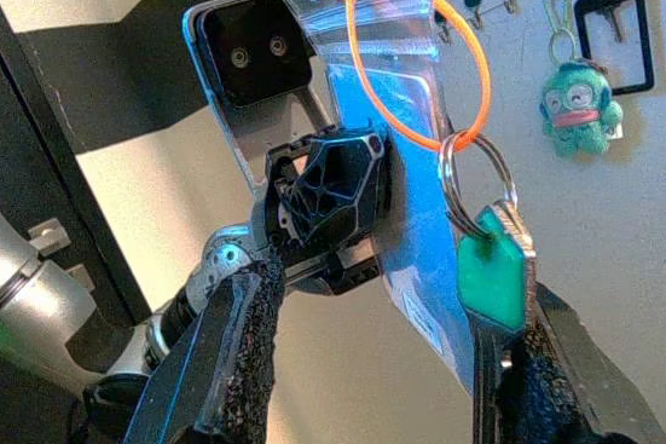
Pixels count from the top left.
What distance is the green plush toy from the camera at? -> 48.1 centimeters
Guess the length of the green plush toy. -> 9.5 centimeters
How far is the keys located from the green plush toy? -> 46.9 centimeters
